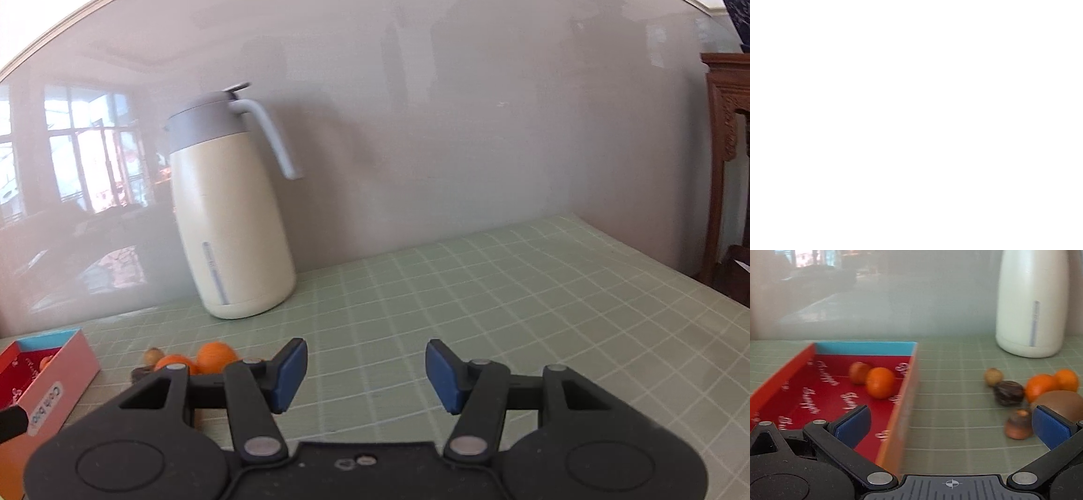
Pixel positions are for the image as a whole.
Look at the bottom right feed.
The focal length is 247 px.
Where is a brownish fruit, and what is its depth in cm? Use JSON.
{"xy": [859, 372], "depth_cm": 32.0}
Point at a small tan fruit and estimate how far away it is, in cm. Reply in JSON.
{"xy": [993, 376], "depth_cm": 32.3}
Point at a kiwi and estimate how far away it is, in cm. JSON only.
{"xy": [1061, 403], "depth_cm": 22.4}
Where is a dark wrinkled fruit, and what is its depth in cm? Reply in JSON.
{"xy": [1008, 392], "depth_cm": 28.0}
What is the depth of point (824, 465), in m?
0.061
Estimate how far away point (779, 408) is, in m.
0.238
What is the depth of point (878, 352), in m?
0.337
